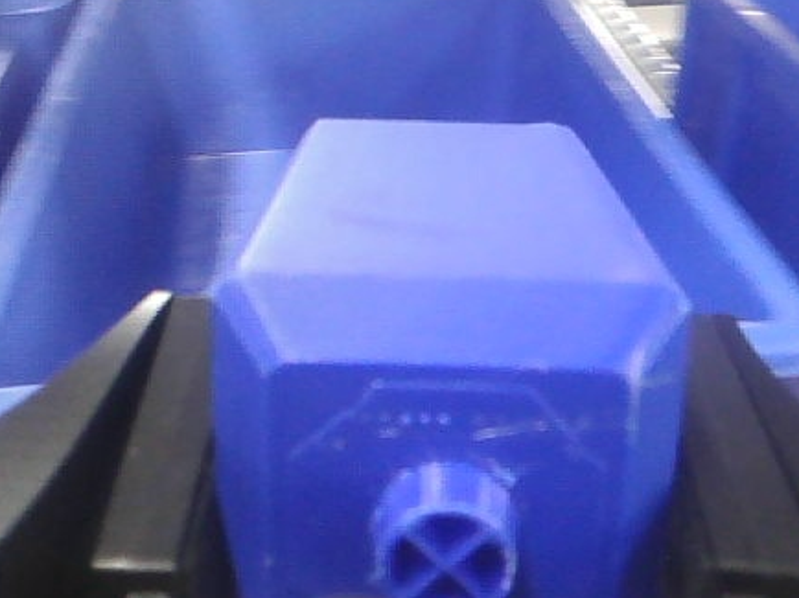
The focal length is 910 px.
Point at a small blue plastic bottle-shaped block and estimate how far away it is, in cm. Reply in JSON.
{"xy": [450, 322], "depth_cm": 7.7}
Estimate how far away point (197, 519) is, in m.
0.082
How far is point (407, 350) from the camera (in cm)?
7.3
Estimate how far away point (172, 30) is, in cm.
71.8
